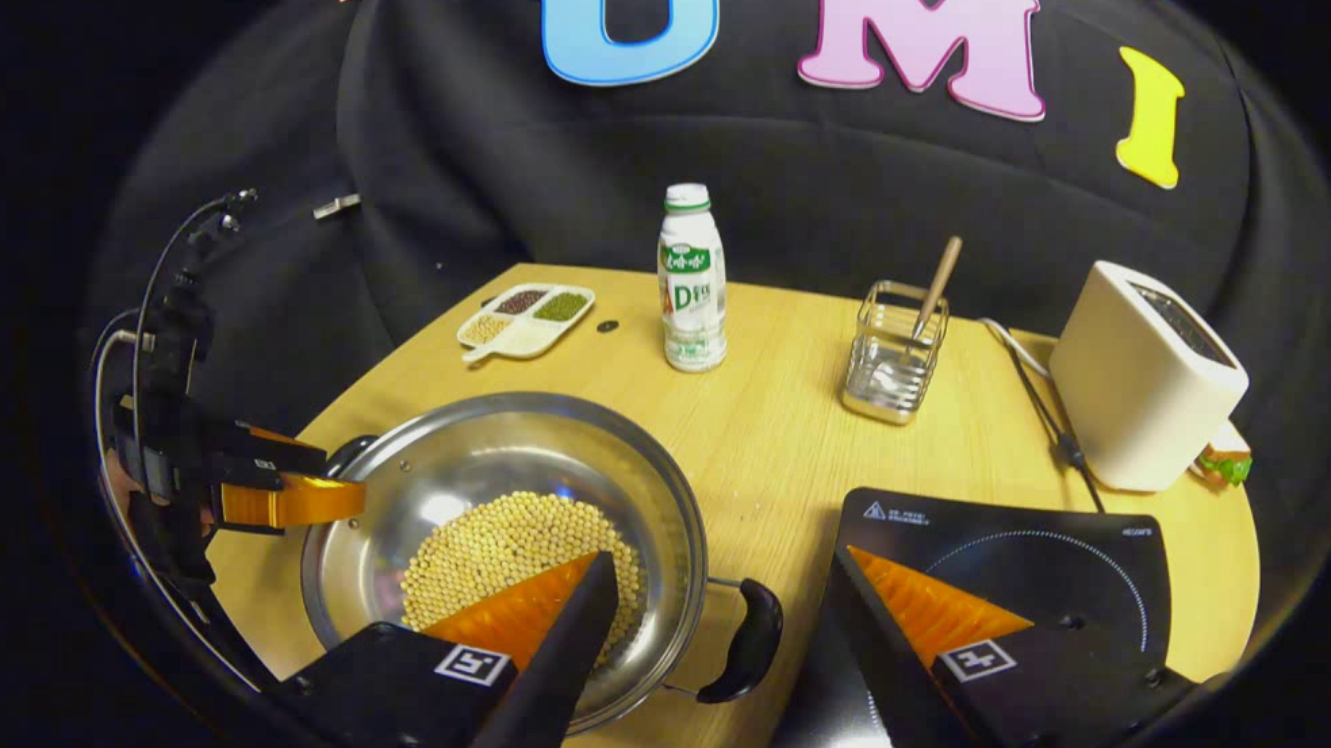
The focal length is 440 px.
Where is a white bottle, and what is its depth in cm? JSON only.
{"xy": [691, 279], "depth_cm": 39.1}
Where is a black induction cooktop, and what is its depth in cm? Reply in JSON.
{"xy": [1019, 570], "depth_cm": 20.0}
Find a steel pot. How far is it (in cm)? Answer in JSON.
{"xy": [464, 456], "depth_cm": 29.2}
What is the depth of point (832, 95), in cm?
50.3
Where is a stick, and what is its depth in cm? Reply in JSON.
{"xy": [938, 284], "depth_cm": 38.8}
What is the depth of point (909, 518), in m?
0.248
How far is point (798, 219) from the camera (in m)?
0.645
